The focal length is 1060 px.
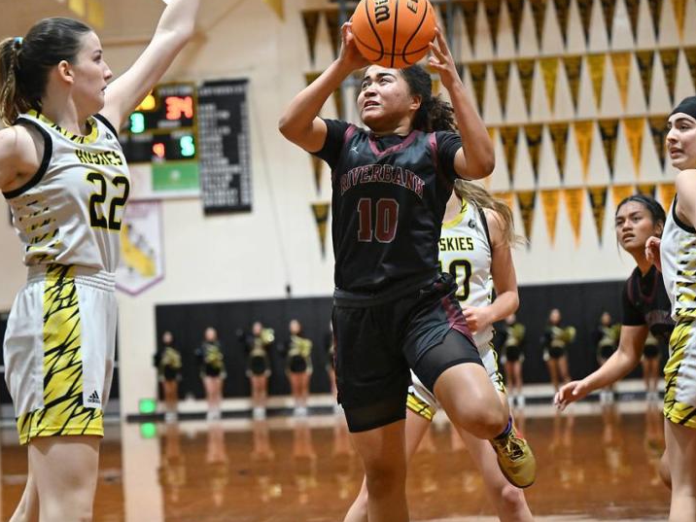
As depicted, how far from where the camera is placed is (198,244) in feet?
56.8

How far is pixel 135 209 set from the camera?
1727 centimetres

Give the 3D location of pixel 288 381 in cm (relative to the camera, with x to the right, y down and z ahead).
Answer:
(-94, 190, 1674)

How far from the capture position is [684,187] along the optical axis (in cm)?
350

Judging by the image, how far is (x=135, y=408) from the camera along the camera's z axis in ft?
56.4

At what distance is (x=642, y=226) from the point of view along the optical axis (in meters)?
4.57

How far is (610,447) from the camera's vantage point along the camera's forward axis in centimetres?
944

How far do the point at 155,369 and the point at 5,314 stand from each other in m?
2.80

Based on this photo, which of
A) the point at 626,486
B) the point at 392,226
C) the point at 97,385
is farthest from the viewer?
the point at 626,486

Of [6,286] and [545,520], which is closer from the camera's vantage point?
[545,520]

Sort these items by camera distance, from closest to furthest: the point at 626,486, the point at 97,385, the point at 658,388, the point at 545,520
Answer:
the point at 97,385 → the point at 545,520 → the point at 626,486 → the point at 658,388

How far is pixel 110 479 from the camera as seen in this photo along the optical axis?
8652 millimetres

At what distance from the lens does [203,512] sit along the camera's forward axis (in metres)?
6.56

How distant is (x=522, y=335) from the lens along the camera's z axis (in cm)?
1604

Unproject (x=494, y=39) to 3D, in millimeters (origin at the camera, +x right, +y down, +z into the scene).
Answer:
(2311, -3503, 16871)

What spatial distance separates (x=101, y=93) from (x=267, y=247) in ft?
46.5

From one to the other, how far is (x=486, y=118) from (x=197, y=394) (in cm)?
633

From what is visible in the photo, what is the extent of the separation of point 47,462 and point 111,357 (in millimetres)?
364

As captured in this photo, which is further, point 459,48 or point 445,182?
point 459,48

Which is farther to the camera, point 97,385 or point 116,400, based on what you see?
point 116,400

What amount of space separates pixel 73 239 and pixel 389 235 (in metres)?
1.00

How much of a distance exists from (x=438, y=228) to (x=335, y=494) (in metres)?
4.11

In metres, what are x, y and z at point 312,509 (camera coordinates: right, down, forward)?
(-0.22, 1.51, 6.49)
